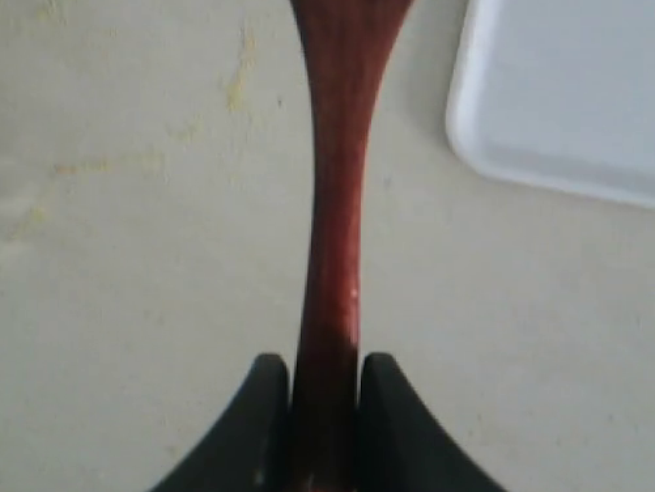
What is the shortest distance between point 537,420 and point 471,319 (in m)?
0.064

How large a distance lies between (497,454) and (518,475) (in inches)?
0.61

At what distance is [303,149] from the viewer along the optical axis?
357 millimetres

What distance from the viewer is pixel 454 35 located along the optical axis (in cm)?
35.6

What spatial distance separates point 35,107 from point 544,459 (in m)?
0.340

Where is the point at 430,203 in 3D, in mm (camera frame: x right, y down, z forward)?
(57, -23, 355)

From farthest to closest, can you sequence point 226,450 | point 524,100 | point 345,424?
point 524,100
point 345,424
point 226,450

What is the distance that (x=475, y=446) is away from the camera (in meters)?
0.354

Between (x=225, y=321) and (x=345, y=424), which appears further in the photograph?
(x=225, y=321)

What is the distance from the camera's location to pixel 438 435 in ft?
0.293

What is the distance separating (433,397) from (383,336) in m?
0.042

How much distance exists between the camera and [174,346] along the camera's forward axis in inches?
14.10

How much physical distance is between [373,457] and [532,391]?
0.284 m

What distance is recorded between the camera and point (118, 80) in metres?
0.360

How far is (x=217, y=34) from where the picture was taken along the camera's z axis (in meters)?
0.359

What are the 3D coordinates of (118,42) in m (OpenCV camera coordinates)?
(-0.117, -0.114, 0.360)

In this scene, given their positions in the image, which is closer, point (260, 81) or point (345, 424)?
point (345, 424)

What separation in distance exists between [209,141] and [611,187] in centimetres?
22.0

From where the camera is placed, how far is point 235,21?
35.9 centimetres

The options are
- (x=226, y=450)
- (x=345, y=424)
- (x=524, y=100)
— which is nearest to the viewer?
(x=226, y=450)

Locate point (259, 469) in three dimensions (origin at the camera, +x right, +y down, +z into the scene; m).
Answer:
(-0.008, 0.027, 0.080)

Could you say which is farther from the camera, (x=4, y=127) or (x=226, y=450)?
(x=4, y=127)

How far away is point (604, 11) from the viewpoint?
0.353 metres
